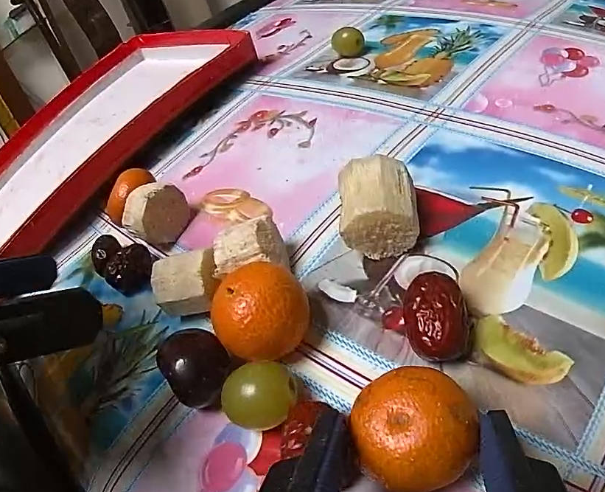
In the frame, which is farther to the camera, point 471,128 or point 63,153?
point 63,153

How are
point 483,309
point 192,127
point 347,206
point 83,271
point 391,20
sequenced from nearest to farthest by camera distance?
point 483,309 → point 347,206 → point 83,271 → point 192,127 → point 391,20

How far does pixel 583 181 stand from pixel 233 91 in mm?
263

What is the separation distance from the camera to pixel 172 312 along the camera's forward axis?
190 millimetres

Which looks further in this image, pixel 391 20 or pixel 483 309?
pixel 391 20

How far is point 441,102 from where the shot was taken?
0.25 meters

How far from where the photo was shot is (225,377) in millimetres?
160

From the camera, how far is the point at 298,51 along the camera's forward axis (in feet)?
1.21

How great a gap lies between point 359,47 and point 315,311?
0.23 m

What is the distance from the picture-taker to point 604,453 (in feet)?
0.34

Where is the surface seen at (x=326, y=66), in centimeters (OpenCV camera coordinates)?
(1.2, -13.8, 32.9)

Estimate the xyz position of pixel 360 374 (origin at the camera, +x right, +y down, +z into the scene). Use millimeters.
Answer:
(20, 45, 153)

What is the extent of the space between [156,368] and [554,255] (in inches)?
6.79

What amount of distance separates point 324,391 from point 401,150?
0.13 metres

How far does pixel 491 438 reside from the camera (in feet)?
0.32

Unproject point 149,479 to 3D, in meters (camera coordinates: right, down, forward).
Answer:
(-0.063, 0.084, 0.150)

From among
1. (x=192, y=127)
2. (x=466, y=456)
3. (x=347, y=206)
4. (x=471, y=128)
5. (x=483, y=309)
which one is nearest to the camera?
(x=466, y=456)

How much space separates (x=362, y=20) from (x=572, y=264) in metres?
0.32

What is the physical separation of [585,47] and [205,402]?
328 mm

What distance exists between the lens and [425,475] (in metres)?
0.10

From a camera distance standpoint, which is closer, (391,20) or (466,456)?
(466,456)

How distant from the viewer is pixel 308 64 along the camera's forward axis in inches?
13.42

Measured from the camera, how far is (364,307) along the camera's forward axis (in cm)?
17.1
